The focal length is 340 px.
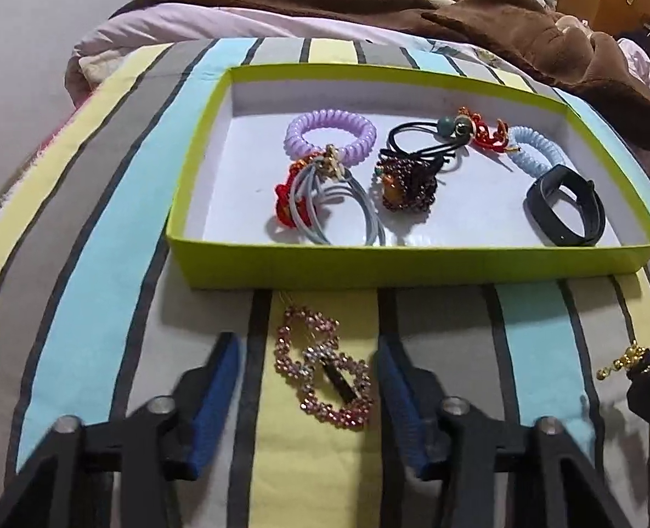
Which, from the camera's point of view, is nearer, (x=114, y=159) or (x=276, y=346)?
(x=276, y=346)

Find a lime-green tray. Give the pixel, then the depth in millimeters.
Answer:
(420, 263), 123 millimeters

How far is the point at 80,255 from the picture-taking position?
0.139 metres

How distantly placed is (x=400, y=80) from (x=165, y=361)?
8.68 inches

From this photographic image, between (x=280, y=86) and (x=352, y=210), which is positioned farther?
(x=280, y=86)

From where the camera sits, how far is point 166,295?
0.435 ft

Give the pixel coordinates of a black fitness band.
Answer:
[565,206]

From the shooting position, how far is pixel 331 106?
0.216 metres

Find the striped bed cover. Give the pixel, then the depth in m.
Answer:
(102, 294), 0.129 m

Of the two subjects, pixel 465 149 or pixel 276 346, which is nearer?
pixel 276 346

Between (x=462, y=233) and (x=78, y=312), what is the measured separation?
18.8cm

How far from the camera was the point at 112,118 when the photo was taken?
21.0 centimetres

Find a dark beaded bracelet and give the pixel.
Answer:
(407,186)

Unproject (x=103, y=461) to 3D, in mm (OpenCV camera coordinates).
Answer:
(-53, 49, 59)

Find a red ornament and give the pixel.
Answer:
[284,207]

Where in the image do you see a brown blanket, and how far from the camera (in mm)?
(420, 5), 554 mm

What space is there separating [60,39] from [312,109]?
128.4 cm

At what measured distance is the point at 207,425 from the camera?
0.257 ft

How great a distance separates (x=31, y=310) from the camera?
11.8 centimetres

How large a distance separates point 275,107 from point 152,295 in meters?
0.152

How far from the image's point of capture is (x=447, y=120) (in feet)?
0.650

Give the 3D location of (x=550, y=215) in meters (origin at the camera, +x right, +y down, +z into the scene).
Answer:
(0.126, -0.026, 0.157)

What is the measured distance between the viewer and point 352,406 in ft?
0.372
